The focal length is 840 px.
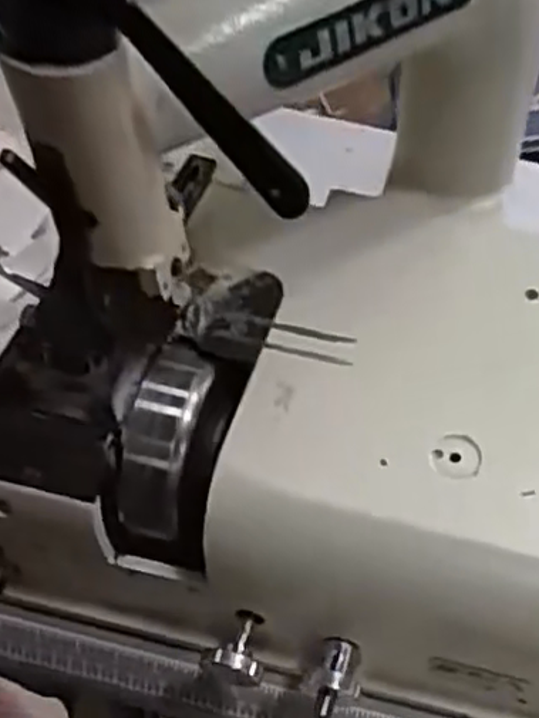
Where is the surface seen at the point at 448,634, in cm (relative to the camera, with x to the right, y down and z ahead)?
(9.2, 14.2, 41.1)

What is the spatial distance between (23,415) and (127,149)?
0.154m

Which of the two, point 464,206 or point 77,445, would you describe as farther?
point 464,206

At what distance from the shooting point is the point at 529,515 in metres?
0.383

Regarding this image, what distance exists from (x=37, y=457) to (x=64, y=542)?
0.054 m

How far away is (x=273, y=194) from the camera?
35.2 cm

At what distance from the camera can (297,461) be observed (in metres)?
0.416

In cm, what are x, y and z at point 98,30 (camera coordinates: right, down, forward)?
(-5.4, -10.5, 32.7)

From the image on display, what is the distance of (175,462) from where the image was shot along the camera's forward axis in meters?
0.460

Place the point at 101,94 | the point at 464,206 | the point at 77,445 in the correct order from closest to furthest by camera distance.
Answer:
the point at 101,94 < the point at 77,445 < the point at 464,206

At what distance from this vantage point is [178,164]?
542 millimetres

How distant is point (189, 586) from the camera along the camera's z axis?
451mm

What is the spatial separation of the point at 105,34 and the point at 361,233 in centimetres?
20.7

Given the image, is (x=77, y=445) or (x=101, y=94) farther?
(x=77, y=445)

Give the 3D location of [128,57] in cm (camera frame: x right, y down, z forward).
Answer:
(-4.6, -10.0, 33.4)

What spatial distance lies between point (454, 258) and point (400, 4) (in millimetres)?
141

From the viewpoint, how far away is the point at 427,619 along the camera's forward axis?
1.345ft

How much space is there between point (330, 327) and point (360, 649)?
0.577ft

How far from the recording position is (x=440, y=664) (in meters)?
0.429

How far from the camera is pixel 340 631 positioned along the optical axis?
43.8 centimetres

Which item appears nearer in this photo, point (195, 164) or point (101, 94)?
point (101, 94)

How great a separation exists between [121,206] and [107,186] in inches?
0.51

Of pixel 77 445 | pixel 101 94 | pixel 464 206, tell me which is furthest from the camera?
pixel 464 206
